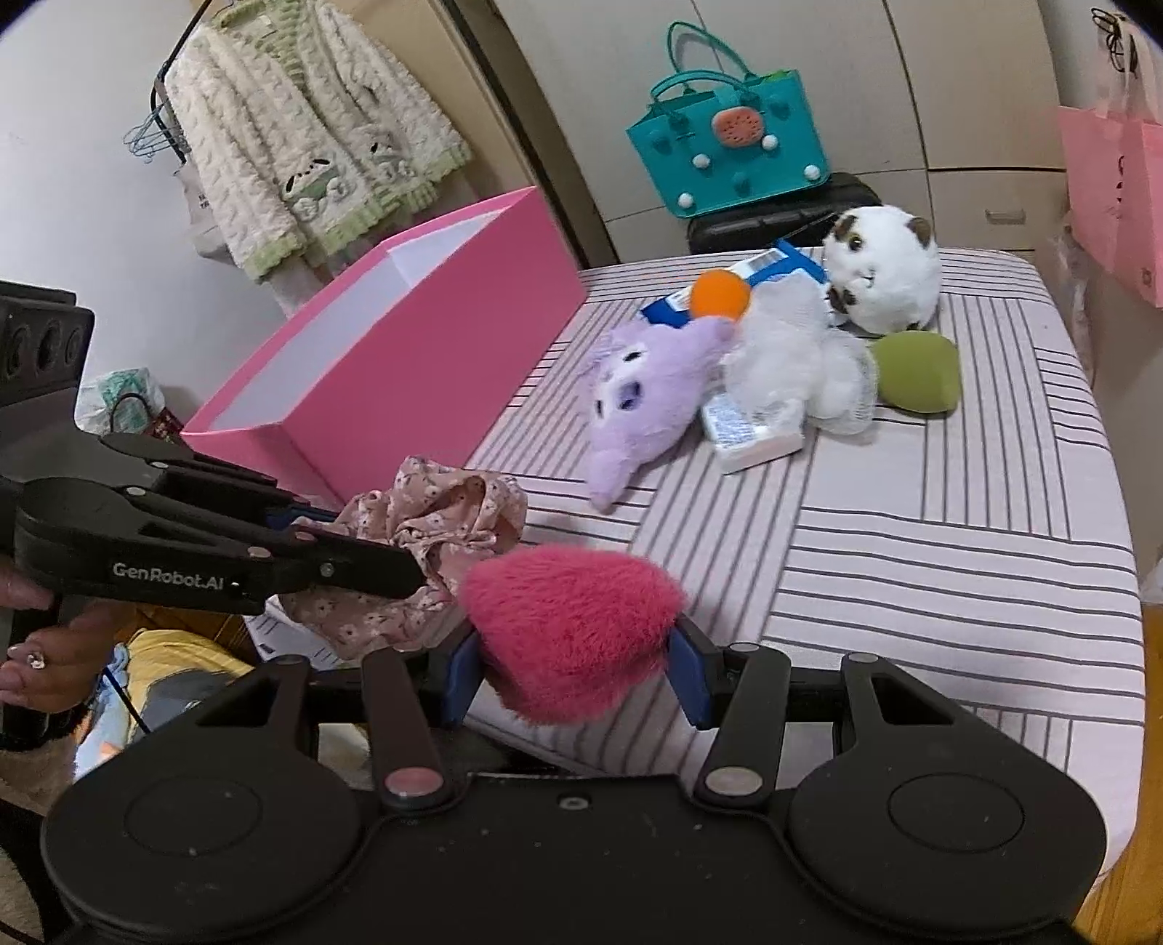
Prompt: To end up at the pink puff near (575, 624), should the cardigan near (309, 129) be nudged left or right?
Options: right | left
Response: right

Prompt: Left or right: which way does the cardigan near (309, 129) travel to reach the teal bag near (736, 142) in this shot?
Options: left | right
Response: right

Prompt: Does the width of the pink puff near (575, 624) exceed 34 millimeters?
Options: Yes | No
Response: Yes

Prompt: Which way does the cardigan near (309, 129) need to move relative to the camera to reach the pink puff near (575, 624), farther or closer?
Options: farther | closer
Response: closer

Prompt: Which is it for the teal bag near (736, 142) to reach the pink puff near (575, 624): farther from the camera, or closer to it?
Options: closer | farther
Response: closer

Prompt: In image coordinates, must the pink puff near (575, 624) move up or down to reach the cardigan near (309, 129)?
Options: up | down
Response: up

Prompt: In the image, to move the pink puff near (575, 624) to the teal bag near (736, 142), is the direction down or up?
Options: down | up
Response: up

